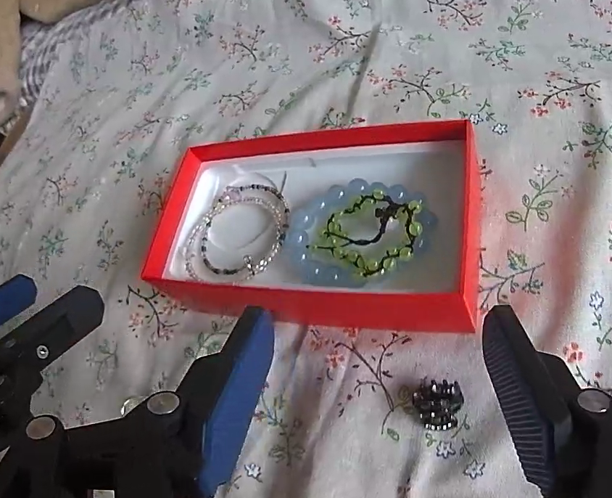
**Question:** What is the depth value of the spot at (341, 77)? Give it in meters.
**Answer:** ~0.344m

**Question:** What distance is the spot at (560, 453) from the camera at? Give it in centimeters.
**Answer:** ~6.3cm

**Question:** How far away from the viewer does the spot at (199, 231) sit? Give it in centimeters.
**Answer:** ~27.3cm

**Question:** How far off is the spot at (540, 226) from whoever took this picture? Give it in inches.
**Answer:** ~8.7in

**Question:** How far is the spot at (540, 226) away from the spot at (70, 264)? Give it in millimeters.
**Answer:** ~369mm

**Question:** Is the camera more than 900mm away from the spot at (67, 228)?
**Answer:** Nope

